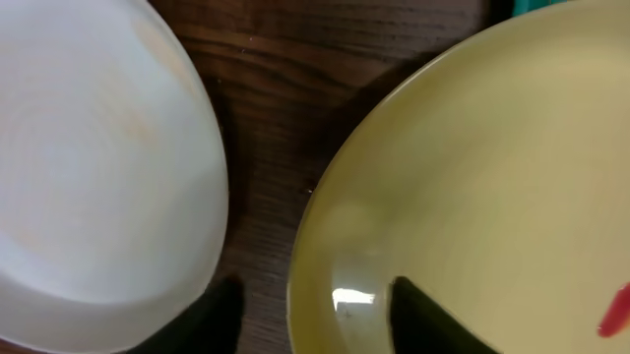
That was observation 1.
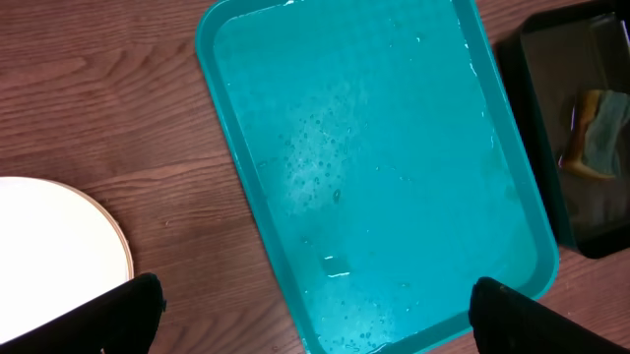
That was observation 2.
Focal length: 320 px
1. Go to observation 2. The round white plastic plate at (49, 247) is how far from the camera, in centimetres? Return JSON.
{"answer_cm": 29.5}
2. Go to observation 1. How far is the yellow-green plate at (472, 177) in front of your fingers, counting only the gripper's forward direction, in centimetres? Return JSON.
{"answer_cm": 3.9}
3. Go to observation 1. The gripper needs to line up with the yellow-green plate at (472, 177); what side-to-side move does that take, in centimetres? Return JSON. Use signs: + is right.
{"right_cm": 6.1}
